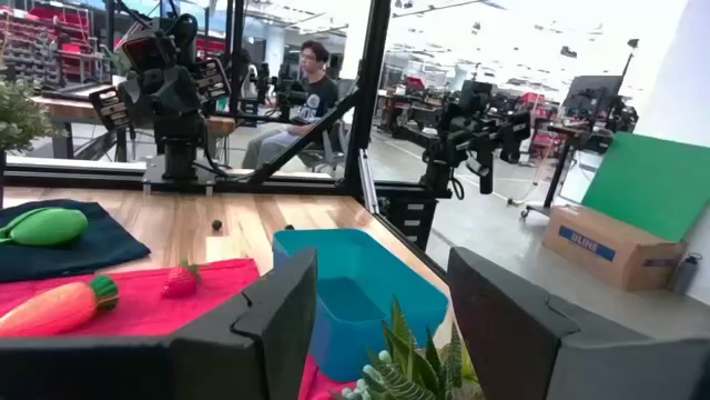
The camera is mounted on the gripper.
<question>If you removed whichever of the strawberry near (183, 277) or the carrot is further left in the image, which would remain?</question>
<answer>the strawberry</answer>
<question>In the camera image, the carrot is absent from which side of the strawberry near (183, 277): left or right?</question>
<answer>right</answer>
